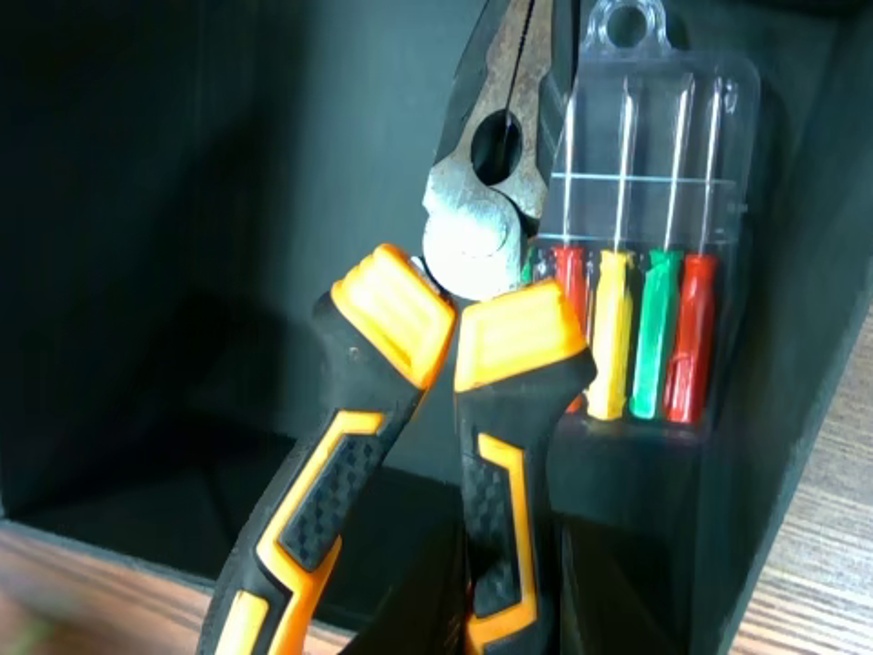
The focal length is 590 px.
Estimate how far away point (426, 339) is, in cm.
8.2
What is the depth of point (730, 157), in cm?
17.5
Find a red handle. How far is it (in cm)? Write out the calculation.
Location: (688, 375)
Endpoints: (681, 420), (706, 255)
Apparent size = √((706 − 681)² + (420 − 255)²) = 167 px
True size ≈ 5.4 cm
Distance from the camera = focal length × true size / apparent size = 590 × 5.4 / 167 = 19.1 cm
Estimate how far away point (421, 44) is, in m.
0.184
